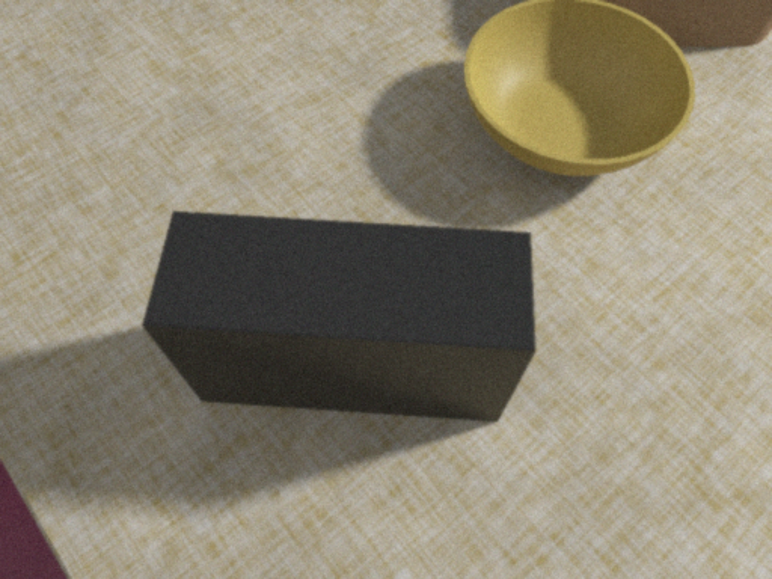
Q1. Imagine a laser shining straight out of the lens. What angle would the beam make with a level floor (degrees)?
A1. 62°

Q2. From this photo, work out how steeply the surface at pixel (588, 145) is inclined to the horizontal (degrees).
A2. 1°

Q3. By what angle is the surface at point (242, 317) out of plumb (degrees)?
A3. 90°

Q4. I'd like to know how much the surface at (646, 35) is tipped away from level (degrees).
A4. 74°

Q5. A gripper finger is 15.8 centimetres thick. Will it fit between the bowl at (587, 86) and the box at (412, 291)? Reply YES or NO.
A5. NO

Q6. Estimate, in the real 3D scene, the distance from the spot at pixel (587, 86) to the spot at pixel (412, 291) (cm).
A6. 23.7 centimetres

